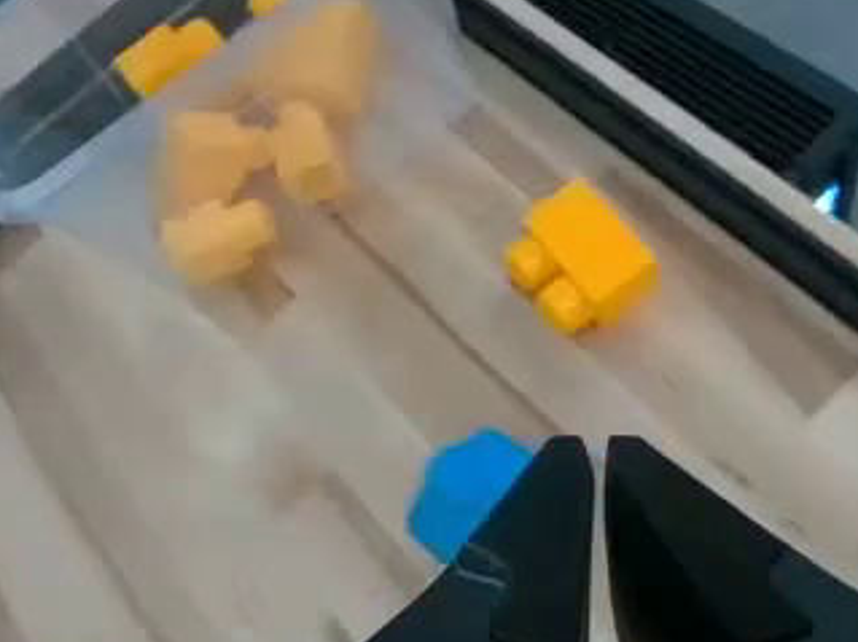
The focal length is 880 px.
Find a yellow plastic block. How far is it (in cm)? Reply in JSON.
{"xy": [219, 235], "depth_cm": 48.4}
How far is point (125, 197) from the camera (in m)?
0.406
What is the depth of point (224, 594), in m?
0.434
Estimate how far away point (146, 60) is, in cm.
50.0
